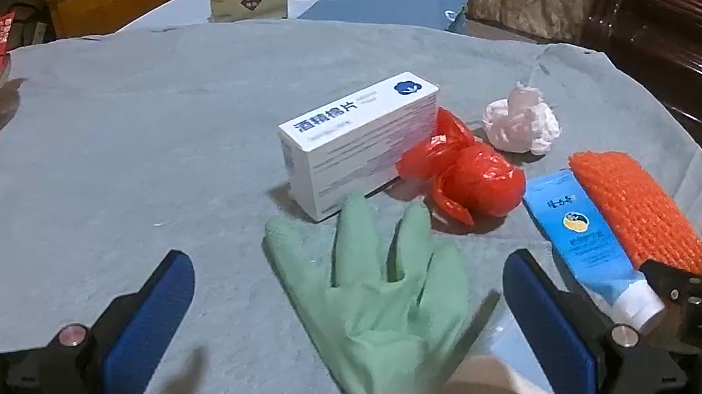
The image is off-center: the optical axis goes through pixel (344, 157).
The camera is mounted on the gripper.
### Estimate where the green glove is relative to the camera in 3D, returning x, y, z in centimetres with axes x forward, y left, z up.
(17.3, -1.4, -6.6)

